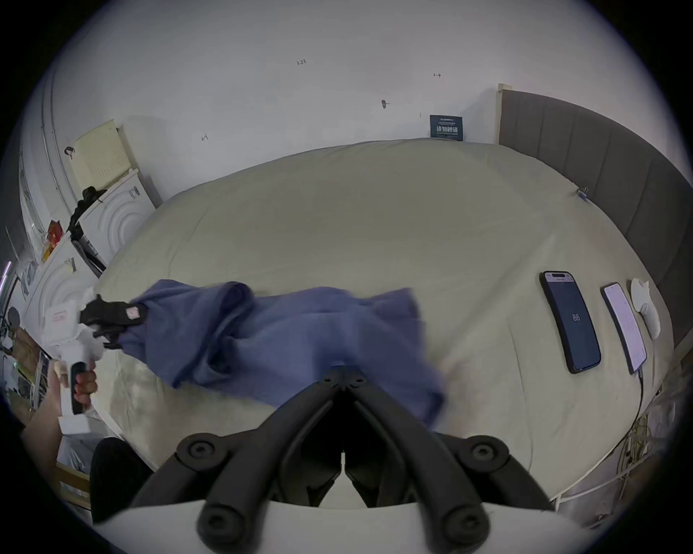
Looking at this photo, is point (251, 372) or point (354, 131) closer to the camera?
point (251, 372)

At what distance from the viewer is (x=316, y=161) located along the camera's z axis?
671 millimetres

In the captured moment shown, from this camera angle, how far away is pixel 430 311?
0.211m

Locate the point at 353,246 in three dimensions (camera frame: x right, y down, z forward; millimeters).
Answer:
(10, -45, 297)

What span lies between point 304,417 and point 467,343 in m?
0.180

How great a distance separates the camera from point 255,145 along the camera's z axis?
0.870m

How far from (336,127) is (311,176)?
1.671 feet

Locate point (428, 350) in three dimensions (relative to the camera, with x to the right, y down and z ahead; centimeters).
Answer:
(8.0, 7.1, 18.2)

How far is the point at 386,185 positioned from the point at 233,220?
368 mm

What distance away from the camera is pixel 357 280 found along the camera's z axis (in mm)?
254

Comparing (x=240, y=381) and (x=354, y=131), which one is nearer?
(x=240, y=381)

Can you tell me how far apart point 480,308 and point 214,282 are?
379 millimetres

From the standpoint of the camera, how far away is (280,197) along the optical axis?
18.65 inches

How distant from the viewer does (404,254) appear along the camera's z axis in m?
0.273

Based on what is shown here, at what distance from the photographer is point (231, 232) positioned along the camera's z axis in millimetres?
396

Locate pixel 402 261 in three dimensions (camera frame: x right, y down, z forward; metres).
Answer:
(0.074, -0.022, 0.265)

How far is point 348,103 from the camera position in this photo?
2.390 ft

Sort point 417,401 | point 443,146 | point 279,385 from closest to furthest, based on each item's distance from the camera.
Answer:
point 417,401, point 279,385, point 443,146

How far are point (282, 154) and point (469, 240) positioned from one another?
3.328 ft

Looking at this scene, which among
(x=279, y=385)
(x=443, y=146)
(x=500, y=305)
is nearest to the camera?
(x=279, y=385)

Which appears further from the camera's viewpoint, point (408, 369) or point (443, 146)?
point (443, 146)

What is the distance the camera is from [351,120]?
2.598 feet

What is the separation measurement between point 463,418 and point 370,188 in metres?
0.435
